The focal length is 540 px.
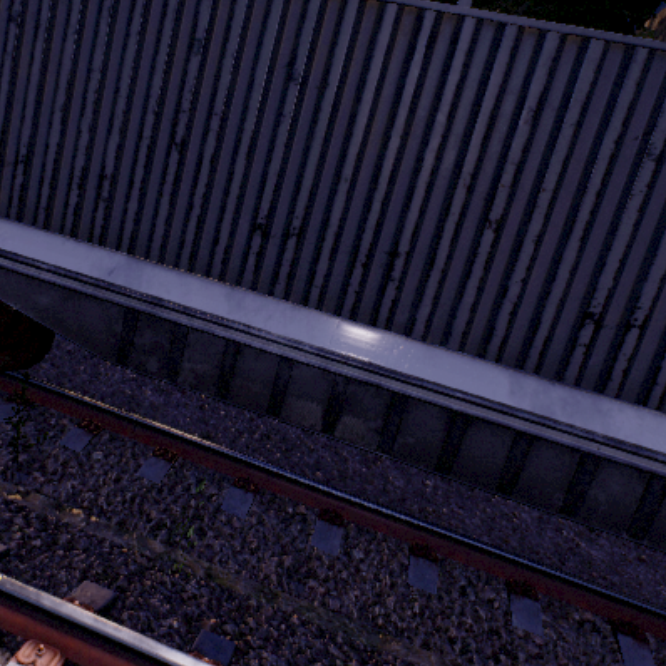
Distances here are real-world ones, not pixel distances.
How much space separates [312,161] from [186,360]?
1.93 metres

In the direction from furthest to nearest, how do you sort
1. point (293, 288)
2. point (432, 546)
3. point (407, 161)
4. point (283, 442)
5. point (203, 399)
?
point (203, 399) > point (283, 442) > point (432, 546) > point (293, 288) > point (407, 161)

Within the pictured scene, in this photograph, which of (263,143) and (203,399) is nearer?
(263,143)

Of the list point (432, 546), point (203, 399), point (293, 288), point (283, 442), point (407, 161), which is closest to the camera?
point (407, 161)

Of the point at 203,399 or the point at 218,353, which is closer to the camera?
the point at 218,353

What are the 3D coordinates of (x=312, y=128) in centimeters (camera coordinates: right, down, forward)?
(-17, -158, 399)

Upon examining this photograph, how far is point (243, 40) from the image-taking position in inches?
154

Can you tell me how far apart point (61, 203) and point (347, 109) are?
259 centimetres

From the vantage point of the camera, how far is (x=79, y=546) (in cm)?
368

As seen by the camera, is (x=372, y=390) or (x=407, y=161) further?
(x=372, y=390)

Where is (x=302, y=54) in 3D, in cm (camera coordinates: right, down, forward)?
(-24, -211, 386)

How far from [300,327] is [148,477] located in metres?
1.85

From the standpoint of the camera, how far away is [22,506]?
390 cm

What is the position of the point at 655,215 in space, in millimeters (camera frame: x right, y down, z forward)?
(2183, -834, 3921)

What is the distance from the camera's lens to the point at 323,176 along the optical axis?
4088 mm

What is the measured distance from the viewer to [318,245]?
419cm

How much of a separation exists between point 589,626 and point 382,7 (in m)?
4.86

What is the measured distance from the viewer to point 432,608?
4239 millimetres

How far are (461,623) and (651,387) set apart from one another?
2160 mm

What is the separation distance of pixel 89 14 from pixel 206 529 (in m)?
4.27

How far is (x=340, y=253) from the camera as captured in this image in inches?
166

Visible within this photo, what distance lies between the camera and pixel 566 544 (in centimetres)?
563

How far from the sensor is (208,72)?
13.1 ft
